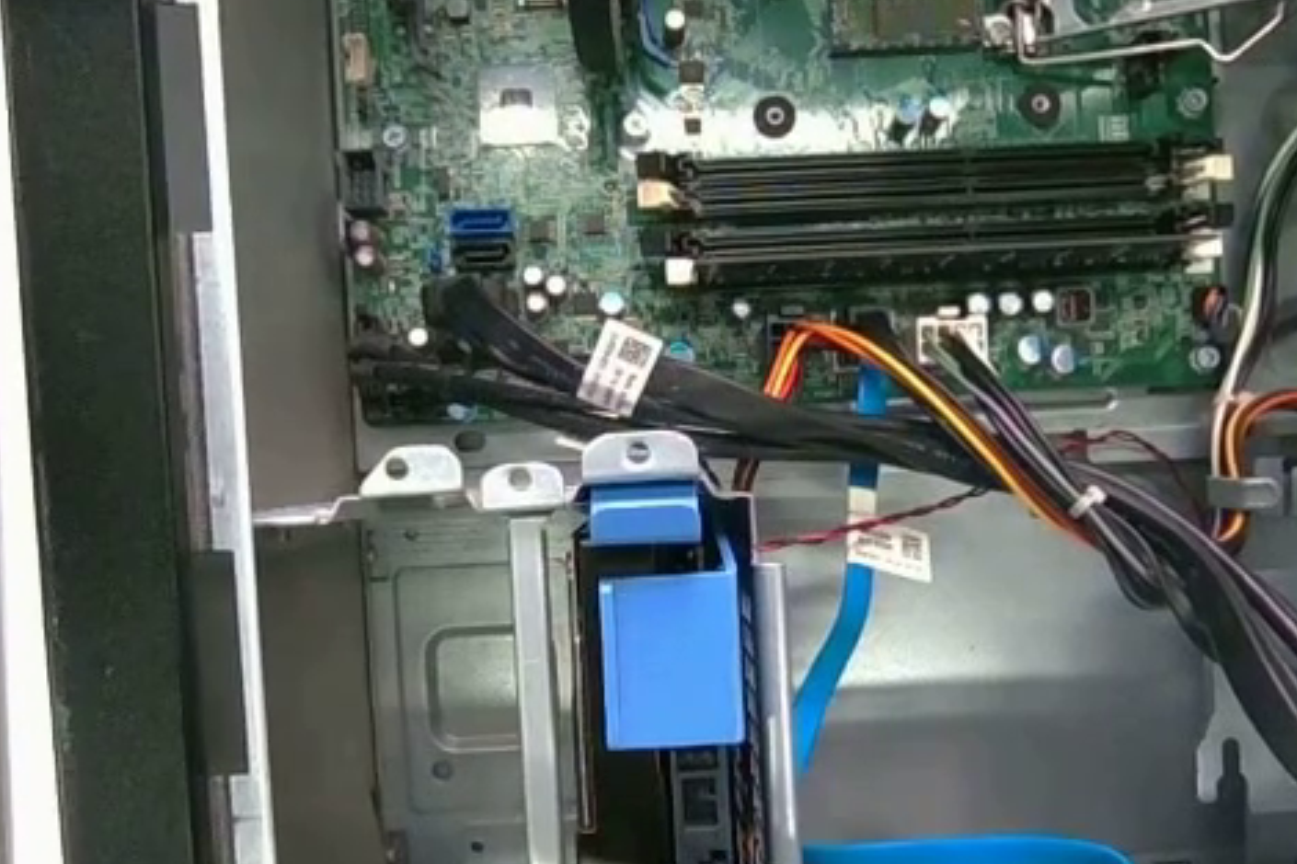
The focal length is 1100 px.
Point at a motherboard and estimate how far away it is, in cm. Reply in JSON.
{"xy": [691, 84], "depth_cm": 30.5}
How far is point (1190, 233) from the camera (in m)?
0.292
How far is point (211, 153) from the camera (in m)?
0.154
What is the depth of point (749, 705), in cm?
17.6
